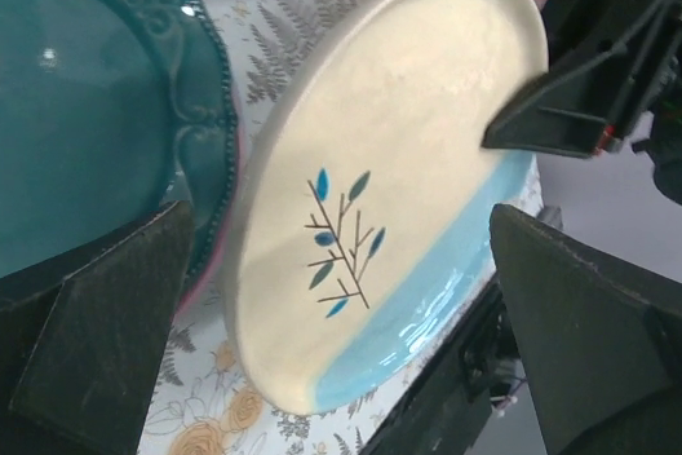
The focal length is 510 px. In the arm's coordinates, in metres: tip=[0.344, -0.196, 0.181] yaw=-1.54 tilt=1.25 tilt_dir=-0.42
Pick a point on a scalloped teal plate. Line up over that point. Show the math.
Scalloped teal plate: at (58, 84)
Going straight down, the gripper lands at: (283, 215)
Offset right in the picture ≈ -0.028 m
Offset up in the picture ≈ 0.056 m
Picture right, in the arm's axes = (cos(yaw), sin(yaw)) = (cos(-1.54), sin(-1.54)) = (0.031, -1.000)
Picture up, in the arm's axes = (-sin(yaw), cos(yaw)) = (1.000, 0.031)
Move = offset right × picture right + offset up × picture up = -0.028 × (0.031, -1.000) + 0.056 × (1.000, 0.031) = (0.055, 0.030) m
New position = tip + move = (0.344, -0.196) + (0.055, 0.030) = (0.399, -0.166) m
Length of the move = √(0.055² + 0.030²) = 0.063 m
Lined up to begin with (within 0.02 m)? 0.063 ≥ 0.02, so no
